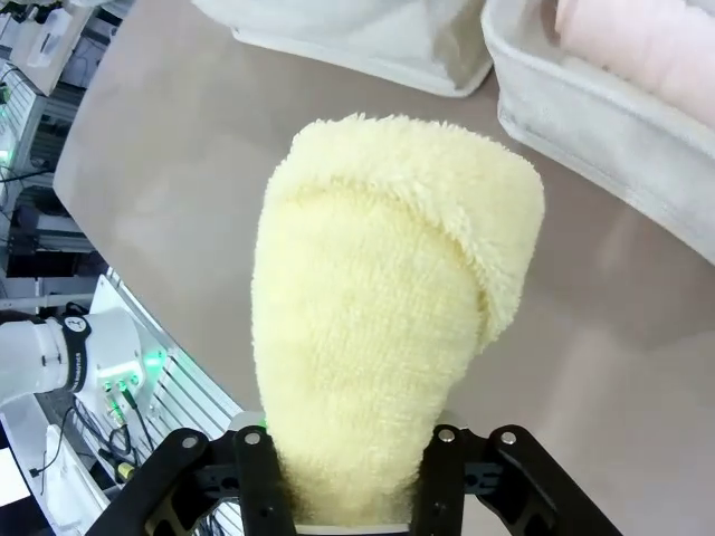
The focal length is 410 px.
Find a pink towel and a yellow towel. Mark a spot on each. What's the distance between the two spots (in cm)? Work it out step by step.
Pink towel: pixel (656, 44), depth ≈ 16.3 cm
Yellow towel: pixel (398, 229), depth ≈ 8.1 cm
Difference in the image plane ≈ 21.3 cm
Depth difference = 16.3 − 8.1 = 8.2 cm
Straight-line distance = √(difference in the image plane² + depth difference²) = √(21.3² + 8.2²) = 22.8 cm
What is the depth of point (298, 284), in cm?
8.9
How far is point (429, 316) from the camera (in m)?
0.084
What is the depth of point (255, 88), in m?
0.358
